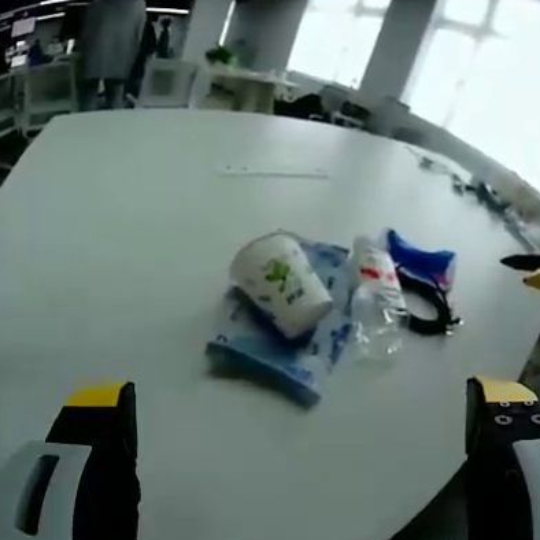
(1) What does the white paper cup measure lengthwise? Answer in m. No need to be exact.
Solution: 0.09 metres.
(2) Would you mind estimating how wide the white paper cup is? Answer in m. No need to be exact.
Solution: 0.06 metres.
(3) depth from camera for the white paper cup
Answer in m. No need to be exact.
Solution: 0.25 metres.
